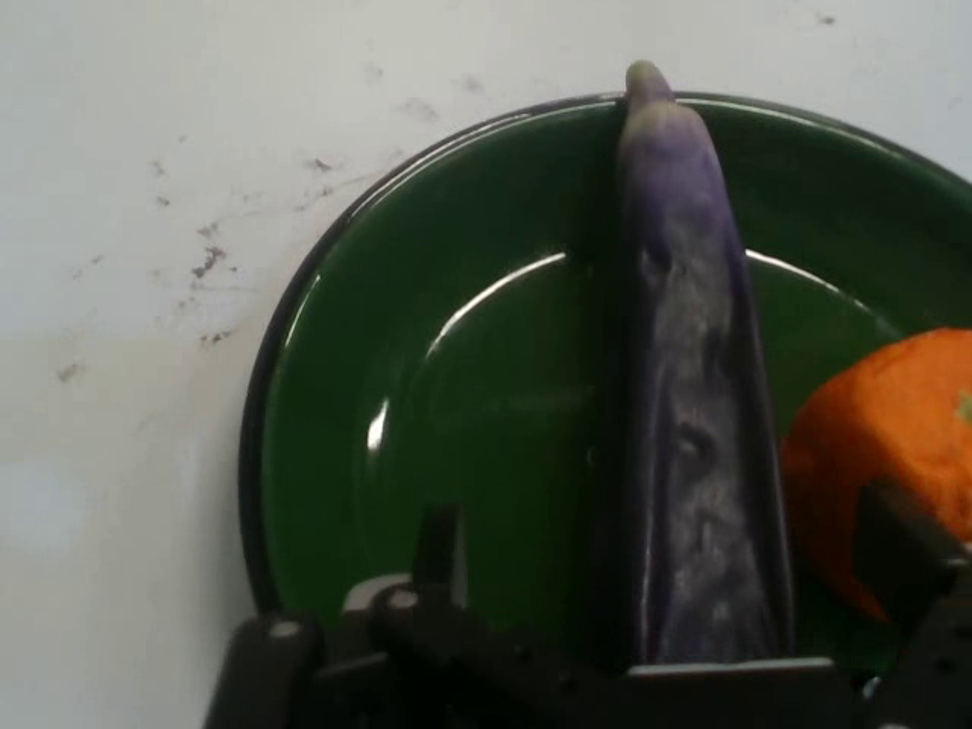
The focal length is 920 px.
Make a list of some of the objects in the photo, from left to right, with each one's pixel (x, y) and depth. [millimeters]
1. green plate: [442, 339], 251 mm
2. purple eggplant: [699, 562], 184 mm
3. orange fruit: [902, 413], 196 mm

